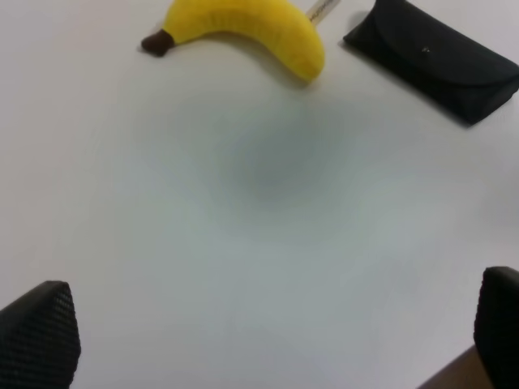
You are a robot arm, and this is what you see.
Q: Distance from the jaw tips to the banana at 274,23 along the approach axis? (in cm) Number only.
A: 41.1
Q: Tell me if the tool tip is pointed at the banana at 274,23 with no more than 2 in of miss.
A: yes
